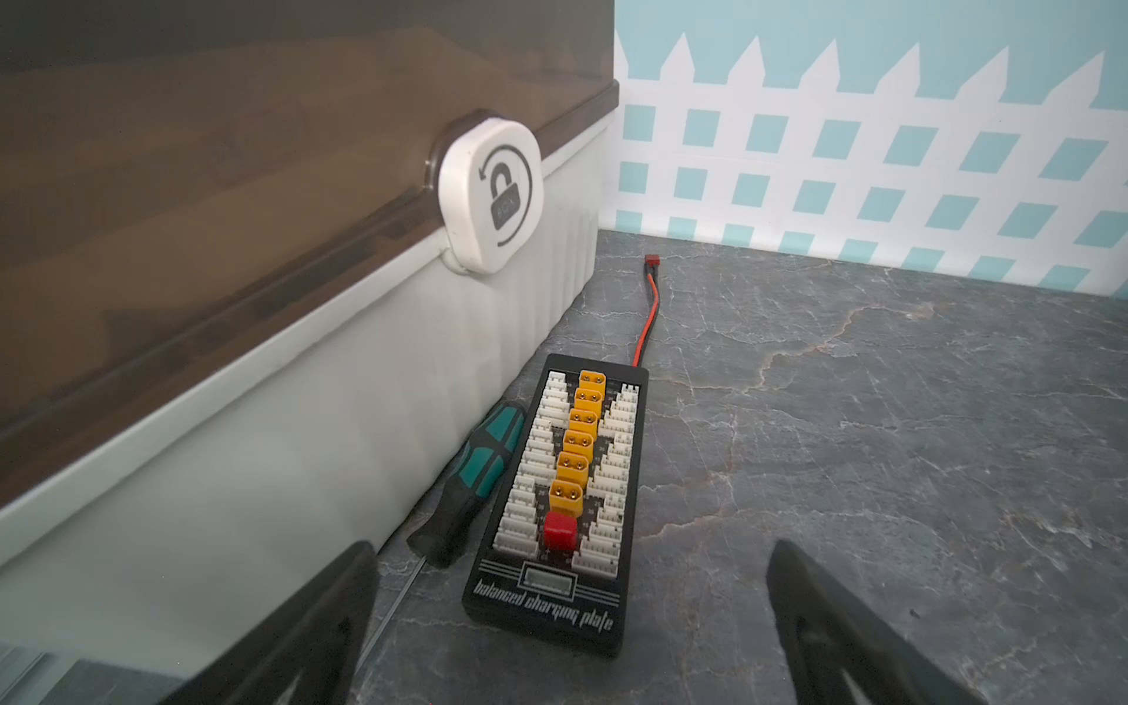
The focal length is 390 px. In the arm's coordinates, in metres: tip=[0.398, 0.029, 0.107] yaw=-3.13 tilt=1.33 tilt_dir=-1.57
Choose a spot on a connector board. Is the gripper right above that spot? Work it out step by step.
Connector board: pixel (546, 586)
Spot straight below the gripper: (565, 671)
Gap right in the picture ≈ -0.009 m
Gap up in the picture ≈ 0.024 m
Picture right, in the arm's axes = (cos(yaw), sin(yaw)) = (cos(-3.13), sin(-3.13)) = (-1.000, -0.012)
Picture up, in the arm's axes = (-sin(yaw), cos(yaw)) = (0.012, -1.000)
Move = gap right × picture right + gap up × picture up = -0.009 × (-1.000, -0.012) + 0.024 × (0.012, -1.000) = (0.009, -0.024) m
Target = tip + move = (0.398, 0.029) + (0.009, -0.024) = (0.407, 0.005) m
Length of the move = √(0.009² + (-0.024)²) = 0.026 m
Lined up (within 0.02 m)? 0.026 ≥ 0.02, so no
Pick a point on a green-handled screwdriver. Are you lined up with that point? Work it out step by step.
Green-handled screwdriver: pixel (436, 541)
Spot straight below the gripper: (565, 671)
Gap right in the picture ≈ -0.058 m
Gap up in the picture ≈ 0.040 m
Picture right, in the arm's axes = (cos(yaw), sin(yaw)) = (cos(-3.13), sin(-3.13)) = (-1.000, -0.012)
Picture up, in the arm's axes = (-sin(yaw), cos(yaw)) = (0.012, -1.000)
Move = gap right × picture right + gap up × picture up = -0.058 × (-1.000, -0.012) + 0.040 × (0.012, -1.000) = (0.058, -0.039) m
Target = tip + move = (0.398, 0.029) + (0.058, -0.039) = (0.456, -0.010) m
Length of the move = √(0.058² + (-0.039)²) = 0.070 m
Lined up (within 0.02 m)? 0.070 ≥ 0.02, so no
